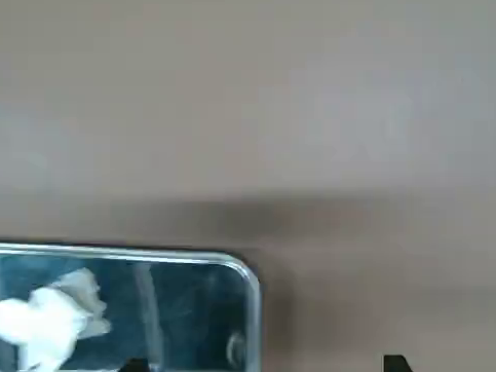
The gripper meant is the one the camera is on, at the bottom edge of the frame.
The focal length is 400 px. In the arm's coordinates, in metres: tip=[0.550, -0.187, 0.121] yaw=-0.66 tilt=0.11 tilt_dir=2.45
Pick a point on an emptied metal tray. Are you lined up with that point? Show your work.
Emptied metal tray: pixel (182, 309)
Spot straight below the gripper: (299, 279)
Gap right in the picture ≈ -0.082 m
Gap up in the picture ≈ -0.022 m
Picture right, in the arm's axes = (cos(yaw), sin(yaw)) = (cos(-0.66), sin(-0.66)) = (0.790, -0.613)
Picture up, in the arm's axes = (-sin(yaw), cos(yaw)) = (0.613, 0.790)
Move = gap right × picture right + gap up × picture up = -0.082 × (0.790, -0.613) + (-0.022) × (0.613, 0.790) = (-0.078, 0.033) m
Target = tip + move = (0.550, -0.187) + (-0.078, 0.033) = (0.472, -0.154) m
Distance to move = √((-0.078)² + 0.033²) = 0.085 m
Lined up (within 0.02 m)? 0.085 ≥ 0.02, so no
